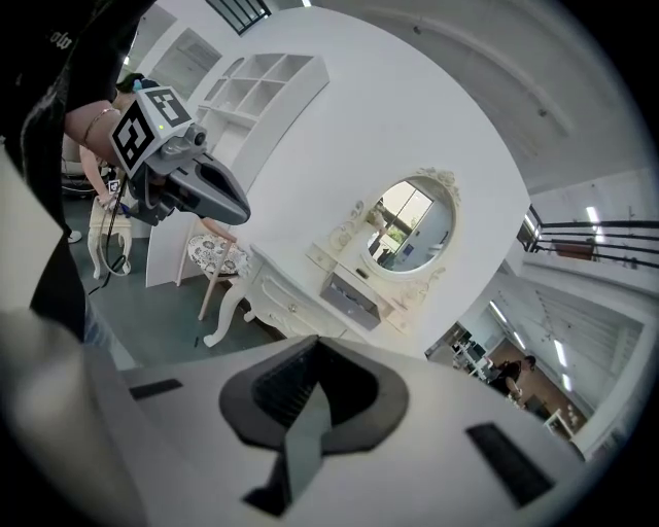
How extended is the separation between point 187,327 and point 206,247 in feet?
1.695

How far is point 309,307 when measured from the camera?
1.755ft

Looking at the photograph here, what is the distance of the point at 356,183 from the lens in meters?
0.804

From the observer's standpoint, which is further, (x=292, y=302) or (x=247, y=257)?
(x=247, y=257)

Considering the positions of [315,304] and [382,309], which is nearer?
[315,304]

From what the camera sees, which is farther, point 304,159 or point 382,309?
point 304,159

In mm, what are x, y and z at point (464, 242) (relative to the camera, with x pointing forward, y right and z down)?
(688, 776, -120)

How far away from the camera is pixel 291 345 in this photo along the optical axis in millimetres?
95

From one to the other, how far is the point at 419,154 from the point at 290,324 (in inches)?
41.75

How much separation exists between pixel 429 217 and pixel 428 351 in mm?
1051

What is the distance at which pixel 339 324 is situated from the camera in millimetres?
521

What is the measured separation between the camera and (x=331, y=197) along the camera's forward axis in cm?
86.0

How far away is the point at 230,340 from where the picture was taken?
0.892m

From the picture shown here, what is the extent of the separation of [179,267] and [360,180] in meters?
1.319

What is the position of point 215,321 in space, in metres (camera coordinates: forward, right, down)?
(0.915, -0.758, 0.401)

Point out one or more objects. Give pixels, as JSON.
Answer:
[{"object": "box", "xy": [347, 297]}]

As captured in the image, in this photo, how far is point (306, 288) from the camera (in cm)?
51.7

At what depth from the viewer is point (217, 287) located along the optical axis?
3.776 ft
